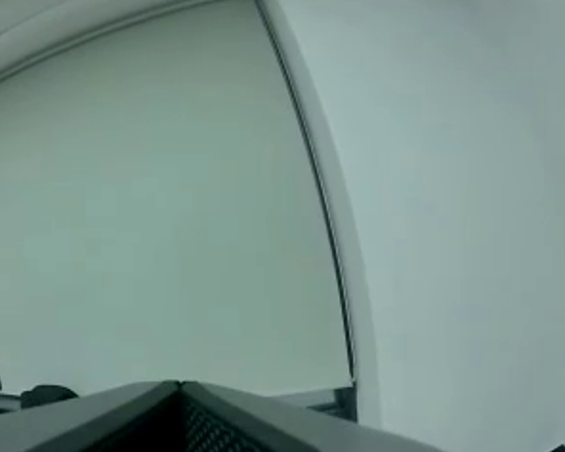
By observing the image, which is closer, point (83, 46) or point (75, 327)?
point (75, 327)

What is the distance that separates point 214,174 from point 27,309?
1102 mm

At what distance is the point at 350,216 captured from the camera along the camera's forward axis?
40.03 inches

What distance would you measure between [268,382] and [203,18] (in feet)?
5.792

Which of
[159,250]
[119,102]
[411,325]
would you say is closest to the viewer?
[411,325]

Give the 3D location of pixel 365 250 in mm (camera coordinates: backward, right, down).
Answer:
(-966, 268, 77)

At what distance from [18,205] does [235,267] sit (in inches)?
45.54

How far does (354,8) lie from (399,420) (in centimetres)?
159.7

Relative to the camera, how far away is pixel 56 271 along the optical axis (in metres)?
1.009

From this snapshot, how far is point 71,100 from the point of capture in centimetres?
116.9

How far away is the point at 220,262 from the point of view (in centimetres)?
110.1

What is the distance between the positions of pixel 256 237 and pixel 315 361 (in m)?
0.529

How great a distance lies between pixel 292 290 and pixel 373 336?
33.3cm

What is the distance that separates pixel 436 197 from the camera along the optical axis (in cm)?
103.2

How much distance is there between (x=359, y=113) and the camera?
1.061m

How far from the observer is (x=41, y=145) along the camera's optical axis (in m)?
1.106

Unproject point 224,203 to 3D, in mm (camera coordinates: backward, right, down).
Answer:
(-1147, -228, -94)

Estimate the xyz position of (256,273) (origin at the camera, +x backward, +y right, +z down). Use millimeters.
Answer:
(-1110, -94, 183)

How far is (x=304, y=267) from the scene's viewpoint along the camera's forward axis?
1136 mm

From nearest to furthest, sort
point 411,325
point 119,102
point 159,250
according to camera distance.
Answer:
point 411,325 → point 159,250 → point 119,102

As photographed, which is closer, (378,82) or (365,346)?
(365,346)

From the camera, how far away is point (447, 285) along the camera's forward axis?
979 millimetres
